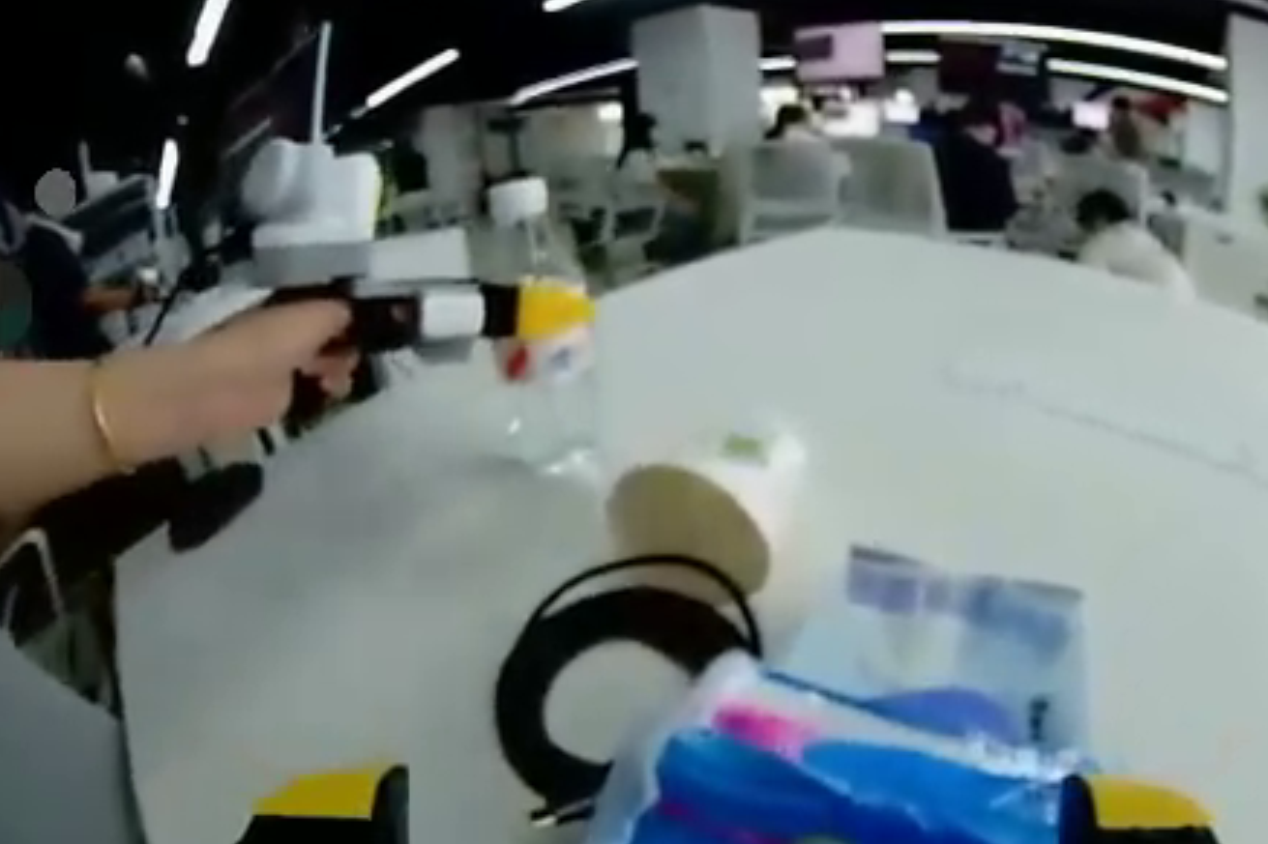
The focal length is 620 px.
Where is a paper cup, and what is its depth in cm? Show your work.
Pixel: (718, 503)
Opposite edges: (633, 470), (791, 520)
Apparent span = √((791 - 633)² + (520 - 470)²) = 166 px
Actual span ≈ 6.6 cm
Depth = focal length × actual span / apparent span = 620 × 6.6 / 166 = 24.7 cm
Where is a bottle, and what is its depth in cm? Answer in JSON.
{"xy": [549, 366], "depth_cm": 32.7}
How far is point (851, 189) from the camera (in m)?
2.538
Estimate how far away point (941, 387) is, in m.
0.437
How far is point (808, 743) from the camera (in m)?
0.163
